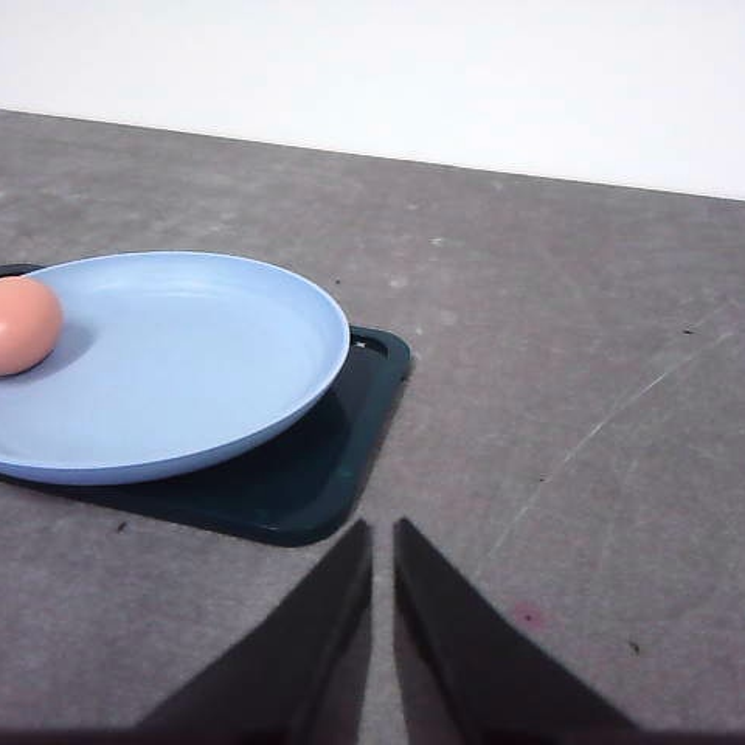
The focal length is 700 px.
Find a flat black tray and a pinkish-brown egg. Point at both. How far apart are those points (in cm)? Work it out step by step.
Flat black tray: at (289, 481), depth ~ 29.7 cm
Pinkish-brown egg: at (8, 323), depth ~ 32.5 cm
Difference across the image ~ 14.9 cm
Depth difference = 32.5 - 29.7 = 2.8 cm
Straight-line distance = sqrt(difference across the image**2 + depth difference**2) = sqrt(14.9**2 + 2.8**2) = 15.2 cm
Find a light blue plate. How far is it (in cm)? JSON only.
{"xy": [180, 373], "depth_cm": 35.3}
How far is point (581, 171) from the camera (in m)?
0.69
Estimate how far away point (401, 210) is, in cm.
59.3
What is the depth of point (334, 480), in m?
0.30
